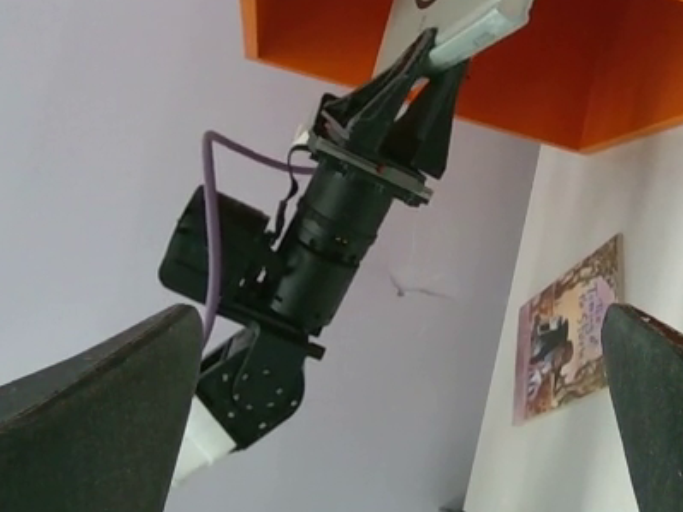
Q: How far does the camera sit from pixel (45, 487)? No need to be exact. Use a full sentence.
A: Relative to the camera, pixel (45, 487) sits at a depth of 9 cm.
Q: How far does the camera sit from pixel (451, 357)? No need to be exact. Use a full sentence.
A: Relative to the camera, pixel (451, 357) sits at a depth of 85 cm.
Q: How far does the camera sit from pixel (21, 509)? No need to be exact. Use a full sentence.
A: Relative to the camera, pixel (21, 509) sits at a depth of 9 cm.
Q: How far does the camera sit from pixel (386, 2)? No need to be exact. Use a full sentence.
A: Relative to the camera, pixel (386, 2) sits at a depth of 61 cm.
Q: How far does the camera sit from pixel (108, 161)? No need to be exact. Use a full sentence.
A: Relative to the camera, pixel (108, 161) sits at a depth of 82 cm.
